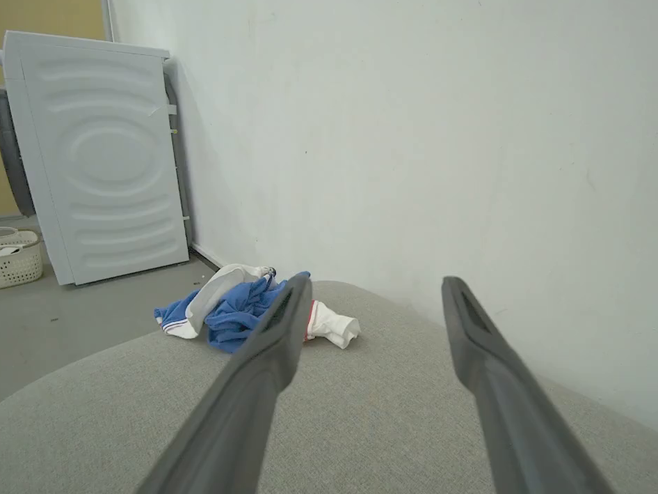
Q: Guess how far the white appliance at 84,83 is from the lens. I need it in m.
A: 1.18m
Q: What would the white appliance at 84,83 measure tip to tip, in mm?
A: 891mm
